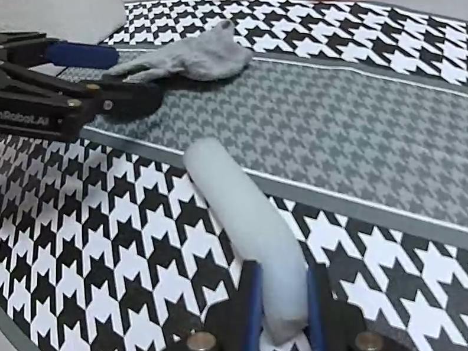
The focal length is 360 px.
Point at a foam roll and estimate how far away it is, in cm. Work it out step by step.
Location: (252, 221)
Edges: (232, 245), (283, 220)
Apparent span = √((283 − 232)² + (245 − 220)²) = 57 px
True span ≈ 2.2 cm
Depth = focal length × true span / apparent span = 360 × 2.2 / 57 = 13.9 cm
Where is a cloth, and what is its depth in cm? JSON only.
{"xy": [212, 55], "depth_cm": 23.5}
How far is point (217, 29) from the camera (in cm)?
25.4
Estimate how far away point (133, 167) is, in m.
0.191
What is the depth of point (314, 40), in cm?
26.9
